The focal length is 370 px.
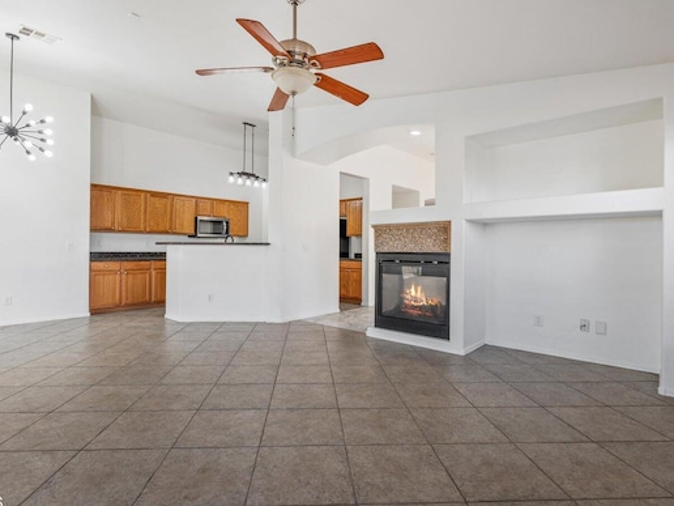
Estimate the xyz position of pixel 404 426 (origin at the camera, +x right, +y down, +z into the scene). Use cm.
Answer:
(41, 107, 229)

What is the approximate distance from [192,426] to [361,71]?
11.6 feet

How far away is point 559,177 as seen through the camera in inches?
157

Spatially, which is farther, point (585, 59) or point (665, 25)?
point (585, 59)

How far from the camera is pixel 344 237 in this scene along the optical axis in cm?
807

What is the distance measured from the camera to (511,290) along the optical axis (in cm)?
426

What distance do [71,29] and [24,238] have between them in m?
3.03

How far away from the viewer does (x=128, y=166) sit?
6782 mm

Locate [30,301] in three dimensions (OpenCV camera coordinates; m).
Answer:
(-4.30, 0.68, 5.02)

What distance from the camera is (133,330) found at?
4.76m

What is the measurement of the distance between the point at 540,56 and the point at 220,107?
14.1ft

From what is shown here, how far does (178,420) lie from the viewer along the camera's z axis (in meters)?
2.31

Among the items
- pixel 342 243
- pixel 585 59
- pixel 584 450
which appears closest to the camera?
pixel 584 450

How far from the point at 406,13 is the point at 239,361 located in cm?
335

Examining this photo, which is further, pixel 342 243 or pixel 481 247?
pixel 342 243

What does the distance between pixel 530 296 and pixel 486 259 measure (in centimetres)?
60

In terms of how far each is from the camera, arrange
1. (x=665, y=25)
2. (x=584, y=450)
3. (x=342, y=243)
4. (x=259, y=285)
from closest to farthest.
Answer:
(x=584, y=450) → (x=665, y=25) → (x=259, y=285) → (x=342, y=243)

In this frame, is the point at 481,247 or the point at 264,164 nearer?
the point at 481,247

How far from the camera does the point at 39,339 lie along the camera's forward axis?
4.17 meters

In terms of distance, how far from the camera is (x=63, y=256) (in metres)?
5.30

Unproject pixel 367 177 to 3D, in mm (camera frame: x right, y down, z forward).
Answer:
(577, -1447, 7023)

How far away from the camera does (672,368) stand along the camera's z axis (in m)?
2.97

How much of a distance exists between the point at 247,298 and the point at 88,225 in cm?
275
